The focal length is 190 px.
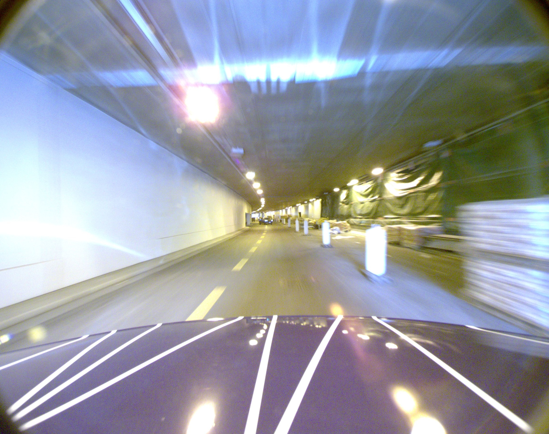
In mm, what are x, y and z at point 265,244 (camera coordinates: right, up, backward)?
(-607, -1556, -11711)

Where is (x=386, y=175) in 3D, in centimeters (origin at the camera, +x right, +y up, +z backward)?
(724, 288, -1262)

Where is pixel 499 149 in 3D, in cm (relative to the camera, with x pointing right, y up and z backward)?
(714, 223, -614)

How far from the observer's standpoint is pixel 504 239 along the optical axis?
8.39 feet

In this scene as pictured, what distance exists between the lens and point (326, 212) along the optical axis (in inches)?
1059

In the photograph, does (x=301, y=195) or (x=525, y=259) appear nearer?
(x=525, y=259)

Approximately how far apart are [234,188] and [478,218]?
17.0 meters

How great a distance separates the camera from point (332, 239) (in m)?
12.9

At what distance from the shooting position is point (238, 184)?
15.8m

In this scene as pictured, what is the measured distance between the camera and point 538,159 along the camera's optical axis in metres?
5.21

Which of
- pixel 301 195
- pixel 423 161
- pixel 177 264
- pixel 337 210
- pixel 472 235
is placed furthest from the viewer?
pixel 301 195

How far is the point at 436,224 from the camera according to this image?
8.55m

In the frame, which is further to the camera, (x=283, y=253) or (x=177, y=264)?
(x=283, y=253)

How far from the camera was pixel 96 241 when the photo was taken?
4.97 m

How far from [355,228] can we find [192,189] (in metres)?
13.9

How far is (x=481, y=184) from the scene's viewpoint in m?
6.68

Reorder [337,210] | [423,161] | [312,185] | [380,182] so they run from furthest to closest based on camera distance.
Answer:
[337,210] → [312,185] → [380,182] → [423,161]

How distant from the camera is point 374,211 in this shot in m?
14.2

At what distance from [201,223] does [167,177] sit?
394cm

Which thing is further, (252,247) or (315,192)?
(315,192)

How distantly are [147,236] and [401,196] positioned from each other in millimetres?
12635

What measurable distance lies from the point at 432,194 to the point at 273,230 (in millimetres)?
16009

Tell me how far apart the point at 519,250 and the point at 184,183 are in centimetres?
1060
